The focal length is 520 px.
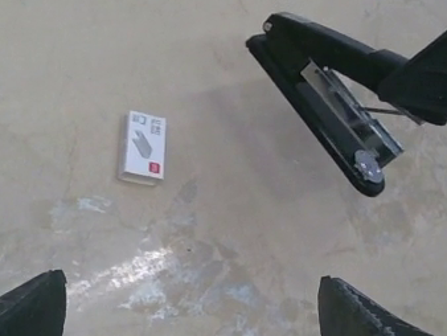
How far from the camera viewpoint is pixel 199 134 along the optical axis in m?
0.439

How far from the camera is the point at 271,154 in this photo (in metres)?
0.466

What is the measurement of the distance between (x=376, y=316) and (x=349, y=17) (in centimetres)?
54.2

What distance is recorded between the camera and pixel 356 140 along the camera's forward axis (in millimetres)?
375

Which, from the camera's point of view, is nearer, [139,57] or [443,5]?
[139,57]

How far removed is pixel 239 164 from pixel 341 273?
0.130 meters

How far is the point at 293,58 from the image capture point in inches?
15.48

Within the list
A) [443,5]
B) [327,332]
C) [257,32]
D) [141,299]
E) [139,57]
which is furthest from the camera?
[443,5]

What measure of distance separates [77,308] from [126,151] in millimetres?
119

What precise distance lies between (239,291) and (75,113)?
0.186 m

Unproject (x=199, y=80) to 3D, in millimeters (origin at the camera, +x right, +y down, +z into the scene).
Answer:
(-22, -77, 463)

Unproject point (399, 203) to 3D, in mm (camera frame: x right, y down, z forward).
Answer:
(176, 35, 513)

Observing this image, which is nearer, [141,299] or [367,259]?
[141,299]

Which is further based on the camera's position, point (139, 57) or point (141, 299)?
point (139, 57)

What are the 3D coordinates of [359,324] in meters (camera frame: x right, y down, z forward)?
(0.028, 0.033, 0.106)

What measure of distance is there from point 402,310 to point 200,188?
0.711ft

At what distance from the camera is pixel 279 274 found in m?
0.418

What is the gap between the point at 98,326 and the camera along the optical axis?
0.338m

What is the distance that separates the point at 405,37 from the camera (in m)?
0.631

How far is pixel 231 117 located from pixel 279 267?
139 millimetres

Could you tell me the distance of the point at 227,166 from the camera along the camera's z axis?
1.441 feet

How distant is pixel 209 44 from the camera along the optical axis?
486 mm

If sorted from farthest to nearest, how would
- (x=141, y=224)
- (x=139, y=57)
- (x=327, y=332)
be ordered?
(x=139, y=57) > (x=141, y=224) > (x=327, y=332)
